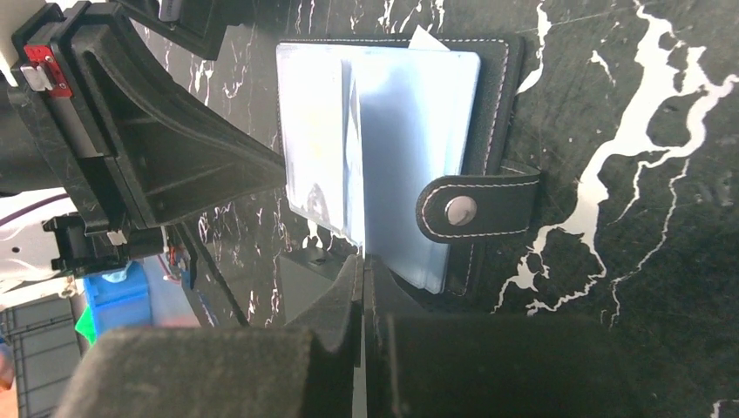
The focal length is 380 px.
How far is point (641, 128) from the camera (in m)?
0.10
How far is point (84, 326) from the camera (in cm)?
93.1
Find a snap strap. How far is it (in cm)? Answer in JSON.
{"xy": [475, 210], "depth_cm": 11.5}
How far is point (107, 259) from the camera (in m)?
0.48
